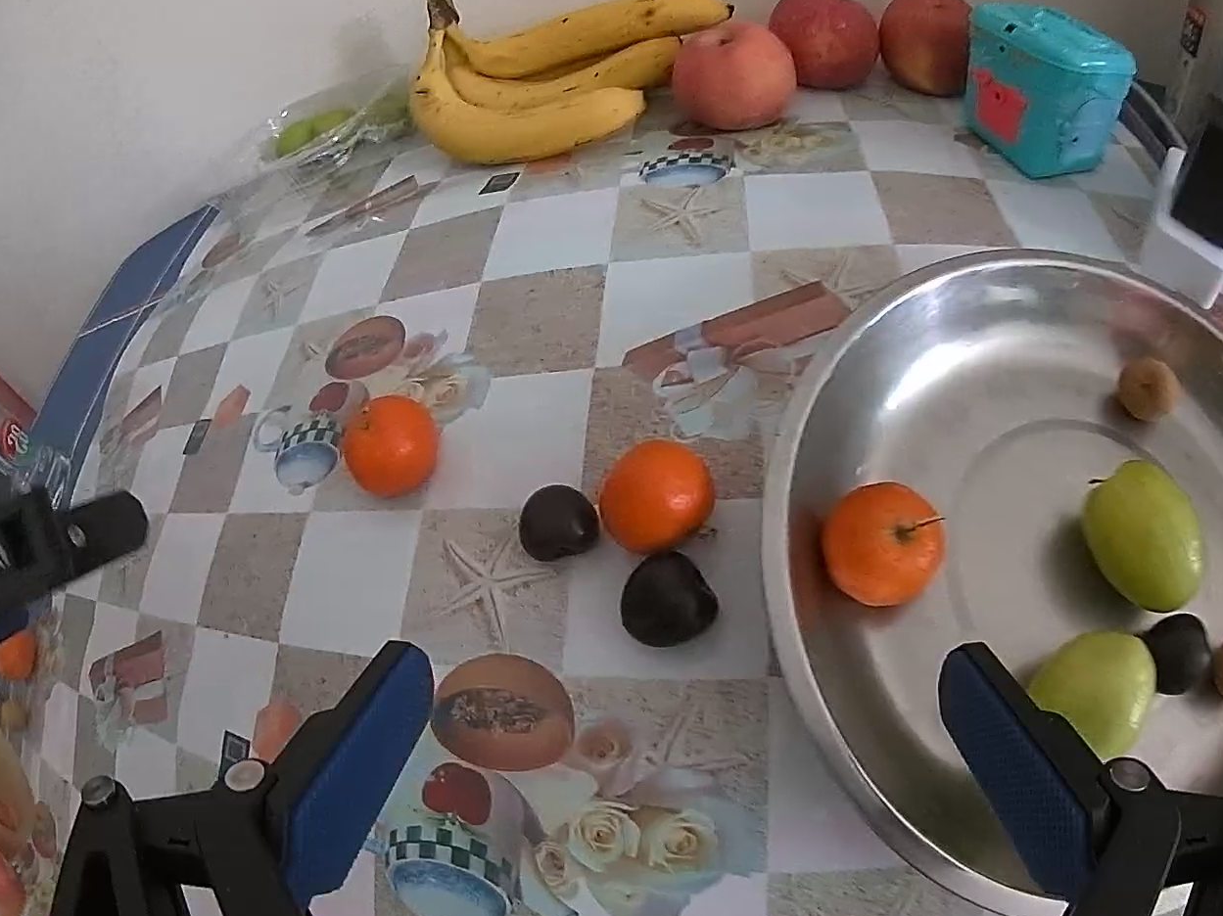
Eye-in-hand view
Shifting my gaze from the green fruit at x=1101, y=679 to the tangerine at x=660, y=493 in this shot, do my eyes move right or left?
=> left
If a box is put right beside the green fruit at x=1101, y=679 on its left-hand side in the picture, is it horizontally closer to the tangerine at x=660, y=493 than the green fruit at x=1101, y=679 is?
=> yes
To slide the steel bowl at x=969, y=383 toward the centre of the photo, which side of it should you push on, left or right?
=> right
With pixel columns counted from the left edge, is the centre column minus the steel bowl at x=969, y=383's column negative or positive?
=> negative
